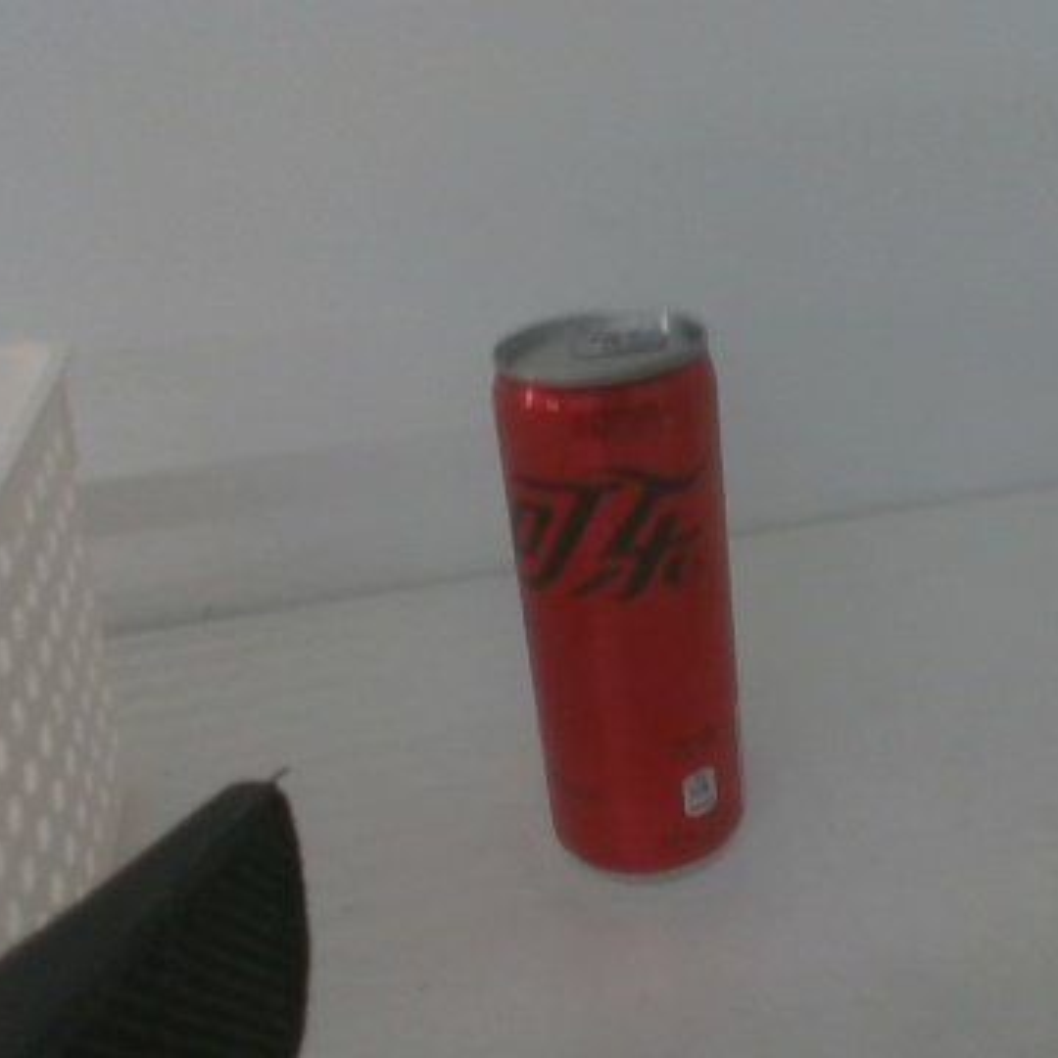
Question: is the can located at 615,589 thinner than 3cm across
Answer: no

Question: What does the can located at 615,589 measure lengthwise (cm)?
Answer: 15.1cm

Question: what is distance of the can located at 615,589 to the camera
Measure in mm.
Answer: 315mm

